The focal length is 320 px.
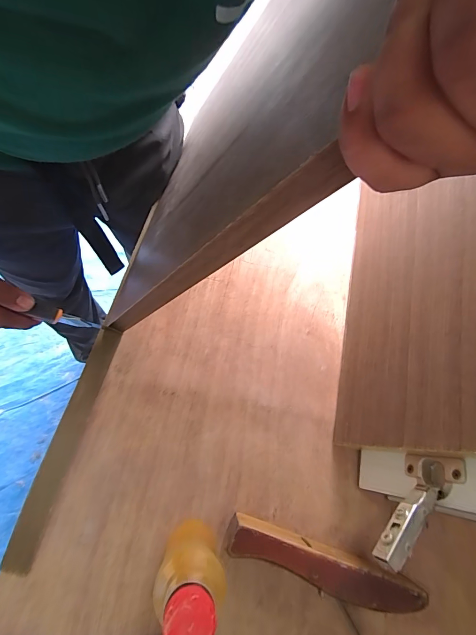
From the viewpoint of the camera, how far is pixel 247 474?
1.225 feet

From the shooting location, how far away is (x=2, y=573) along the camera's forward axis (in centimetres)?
31.3

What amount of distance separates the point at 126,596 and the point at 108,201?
0.468 meters

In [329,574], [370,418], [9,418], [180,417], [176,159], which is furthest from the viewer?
[9,418]

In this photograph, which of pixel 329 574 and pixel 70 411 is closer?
pixel 329 574

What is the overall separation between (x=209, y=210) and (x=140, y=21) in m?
0.119

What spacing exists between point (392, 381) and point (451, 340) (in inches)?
2.92

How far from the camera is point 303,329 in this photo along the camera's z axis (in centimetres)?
45.4

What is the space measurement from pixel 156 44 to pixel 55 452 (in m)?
0.387

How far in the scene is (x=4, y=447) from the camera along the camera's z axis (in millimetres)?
894

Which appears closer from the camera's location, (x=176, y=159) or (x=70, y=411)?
(x=70, y=411)

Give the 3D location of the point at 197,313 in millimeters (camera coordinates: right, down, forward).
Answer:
(-56, -6, 449)

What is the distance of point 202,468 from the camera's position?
0.372 metres

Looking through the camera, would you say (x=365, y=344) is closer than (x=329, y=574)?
No

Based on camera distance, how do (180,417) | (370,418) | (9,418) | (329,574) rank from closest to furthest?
1. (329,574)
2. (370,418)
3. (180,417)
4. (9,418)

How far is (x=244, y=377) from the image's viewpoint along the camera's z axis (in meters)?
0.420

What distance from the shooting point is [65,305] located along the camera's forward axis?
65.6 cm

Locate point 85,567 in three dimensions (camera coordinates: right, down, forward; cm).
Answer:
(-15.3, 25.0, 32.3)

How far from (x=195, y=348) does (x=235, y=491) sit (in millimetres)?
175

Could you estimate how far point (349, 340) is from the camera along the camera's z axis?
43.6 cm

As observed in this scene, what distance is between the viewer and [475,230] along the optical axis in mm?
317

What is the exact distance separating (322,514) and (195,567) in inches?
7.67

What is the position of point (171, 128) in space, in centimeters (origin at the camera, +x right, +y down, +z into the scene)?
(-9.6, -27.2, 46.6)
